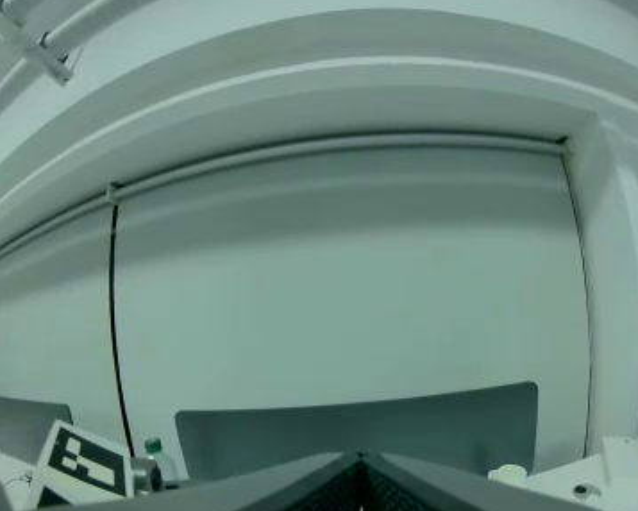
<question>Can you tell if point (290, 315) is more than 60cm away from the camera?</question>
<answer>yes</answer>
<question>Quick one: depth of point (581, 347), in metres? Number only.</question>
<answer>0.607</answer>
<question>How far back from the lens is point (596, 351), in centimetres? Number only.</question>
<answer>57.6</answer>
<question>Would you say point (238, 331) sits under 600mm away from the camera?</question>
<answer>no</answer>
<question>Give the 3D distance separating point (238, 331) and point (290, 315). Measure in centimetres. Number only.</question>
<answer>17.4</answer>
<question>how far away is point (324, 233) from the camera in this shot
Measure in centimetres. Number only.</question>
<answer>84.2</answer>
